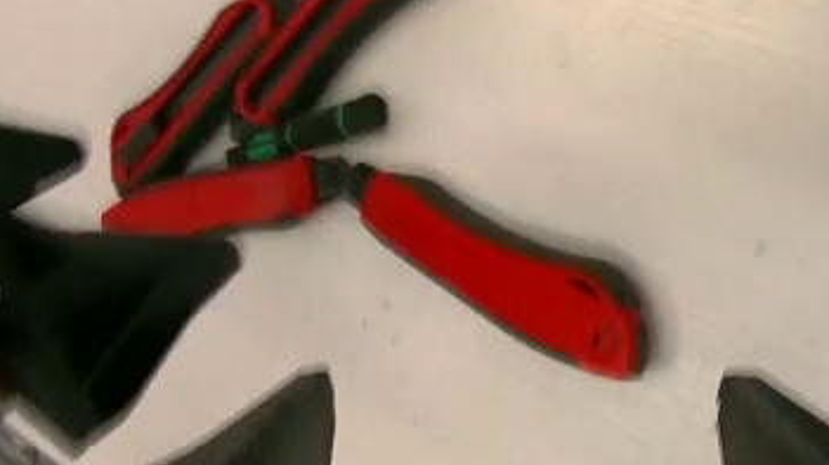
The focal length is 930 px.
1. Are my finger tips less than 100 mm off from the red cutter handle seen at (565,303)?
no
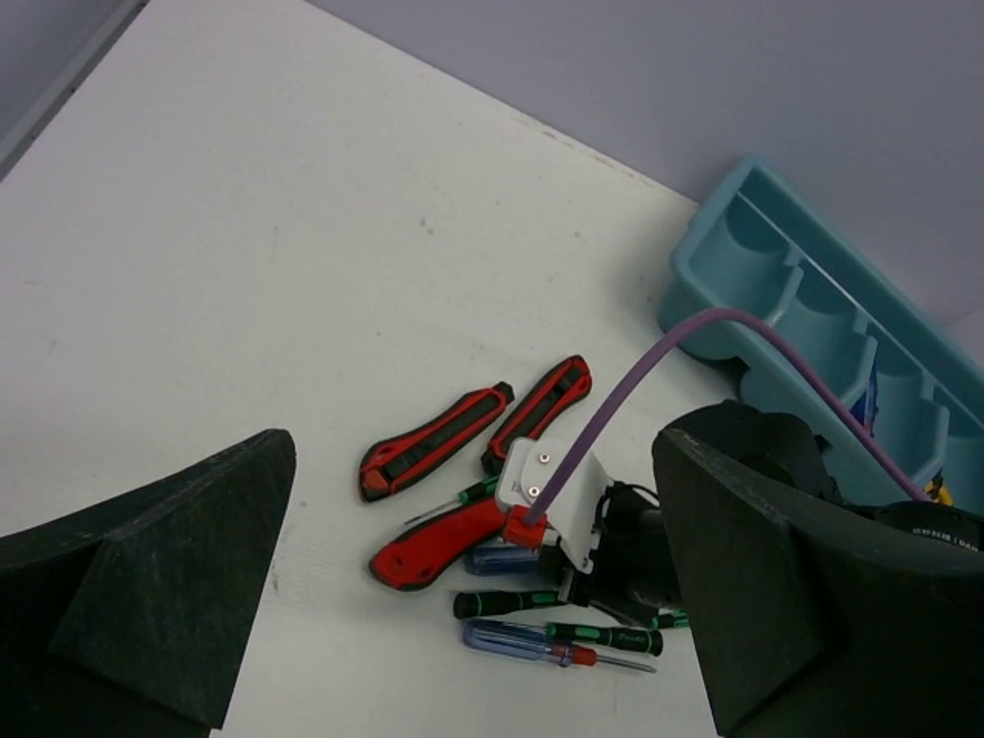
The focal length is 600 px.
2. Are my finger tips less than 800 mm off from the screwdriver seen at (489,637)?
yes
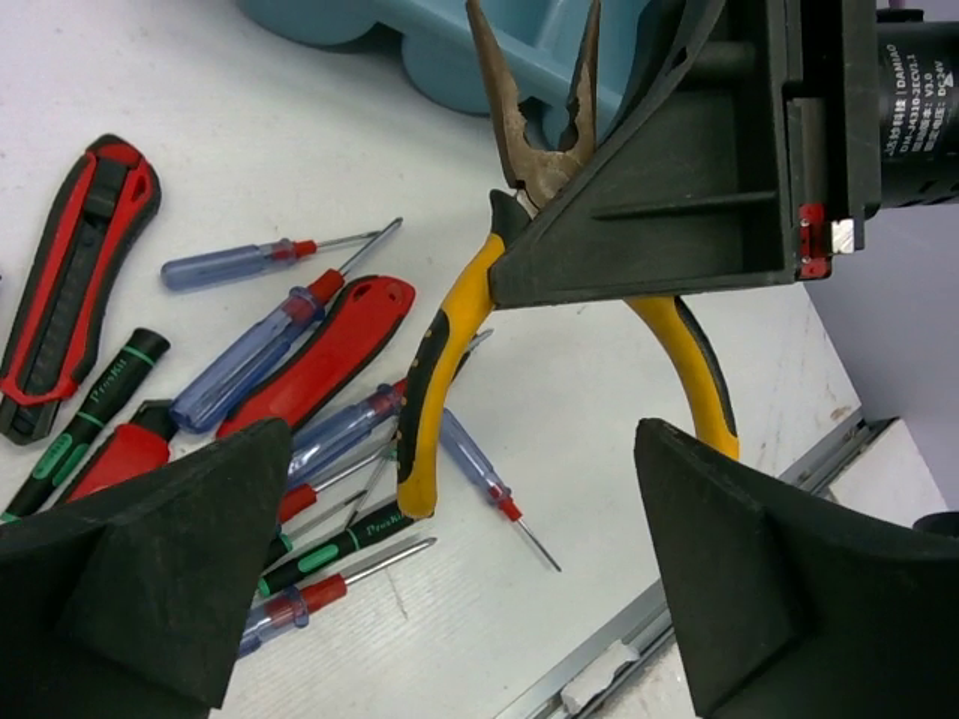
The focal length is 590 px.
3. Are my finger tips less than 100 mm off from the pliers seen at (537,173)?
yes
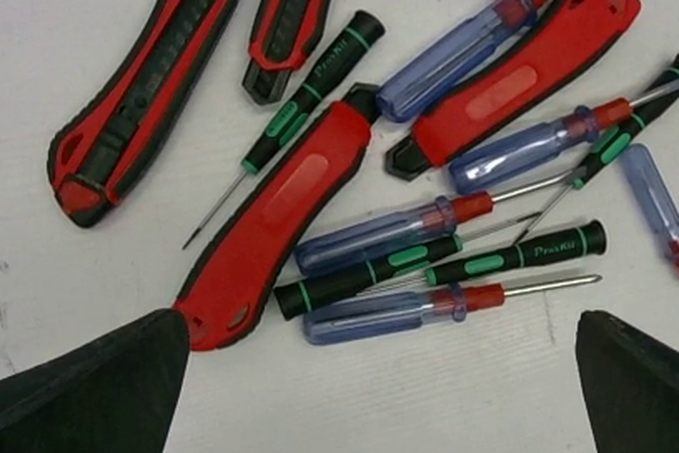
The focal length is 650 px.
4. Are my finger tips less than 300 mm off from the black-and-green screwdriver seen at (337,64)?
yes
